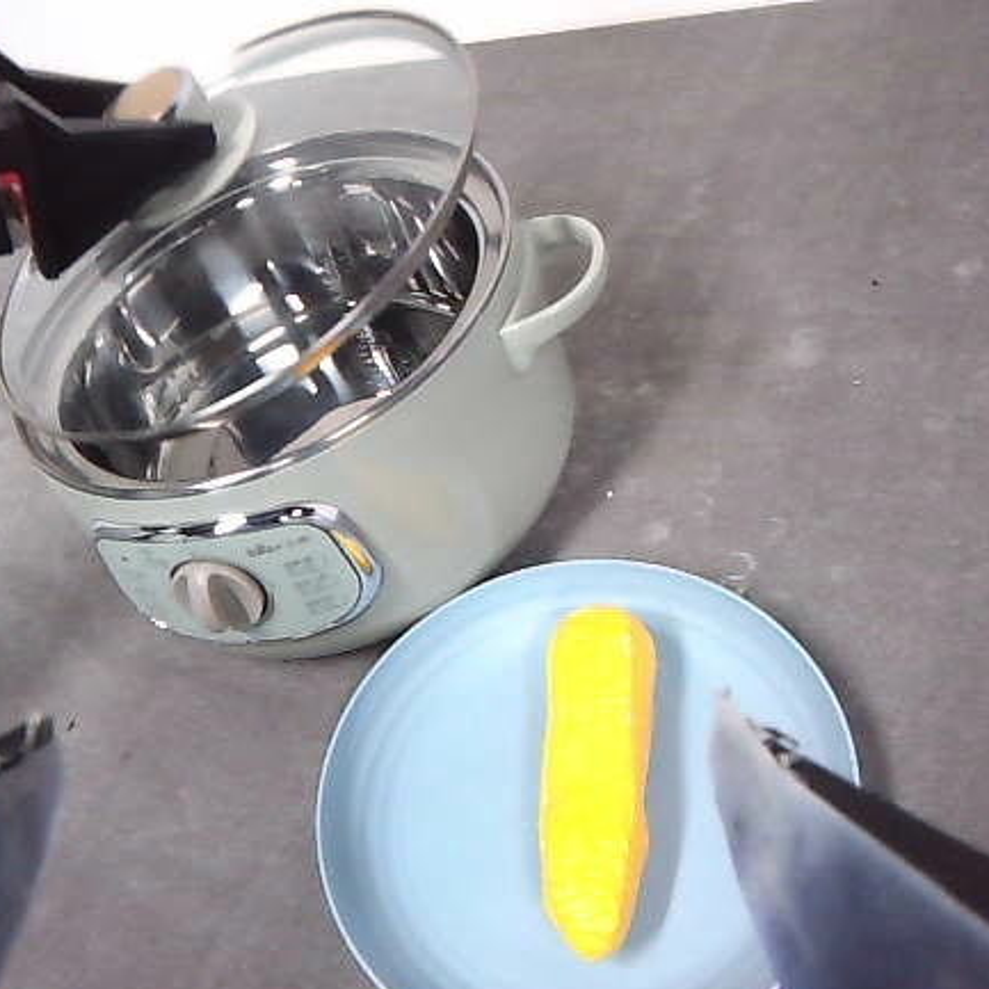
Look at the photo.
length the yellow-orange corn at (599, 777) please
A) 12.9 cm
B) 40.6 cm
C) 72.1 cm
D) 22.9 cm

A

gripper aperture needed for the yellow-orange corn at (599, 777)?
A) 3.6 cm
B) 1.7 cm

A

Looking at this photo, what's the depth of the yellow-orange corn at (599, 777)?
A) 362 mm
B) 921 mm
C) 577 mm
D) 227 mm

A

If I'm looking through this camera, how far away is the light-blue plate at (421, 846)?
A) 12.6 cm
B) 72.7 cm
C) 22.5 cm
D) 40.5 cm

D

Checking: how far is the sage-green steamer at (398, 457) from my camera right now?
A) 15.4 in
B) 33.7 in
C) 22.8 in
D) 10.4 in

A

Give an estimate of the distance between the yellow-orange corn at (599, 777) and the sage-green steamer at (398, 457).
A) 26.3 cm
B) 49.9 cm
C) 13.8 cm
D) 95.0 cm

C

